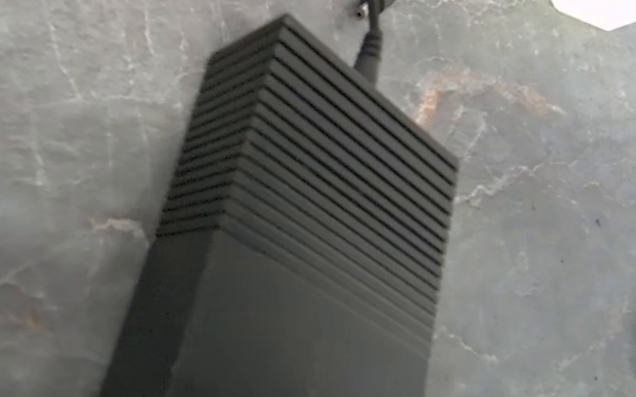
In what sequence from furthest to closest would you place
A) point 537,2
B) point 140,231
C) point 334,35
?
point 537,2
point 334,35
point 140,231

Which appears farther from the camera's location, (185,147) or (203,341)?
(185,147)

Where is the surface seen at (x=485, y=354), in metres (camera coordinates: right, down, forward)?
(0.051, 0.047, 0.211)

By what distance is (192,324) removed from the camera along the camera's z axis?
0.094 metres

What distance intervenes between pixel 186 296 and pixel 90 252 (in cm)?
2.8

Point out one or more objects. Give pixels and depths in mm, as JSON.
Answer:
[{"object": "thin power lead", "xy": [370, 50], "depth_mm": 182}, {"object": "switch", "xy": [301, 193], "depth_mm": 116}]

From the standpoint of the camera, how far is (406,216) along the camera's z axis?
14.0 centimetres

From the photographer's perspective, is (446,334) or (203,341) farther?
(446,334)

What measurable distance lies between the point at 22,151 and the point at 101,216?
22mm

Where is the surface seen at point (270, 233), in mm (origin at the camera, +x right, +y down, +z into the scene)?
(-10, 6, 109)

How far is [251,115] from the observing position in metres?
0.110

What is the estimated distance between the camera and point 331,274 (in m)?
0.119

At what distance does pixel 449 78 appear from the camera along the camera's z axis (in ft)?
0.738

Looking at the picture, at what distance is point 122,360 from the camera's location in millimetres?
103

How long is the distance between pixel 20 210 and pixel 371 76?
0.367 ft

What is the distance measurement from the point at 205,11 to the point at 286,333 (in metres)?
0.082

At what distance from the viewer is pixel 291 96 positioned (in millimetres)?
118

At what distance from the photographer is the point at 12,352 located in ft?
0.313
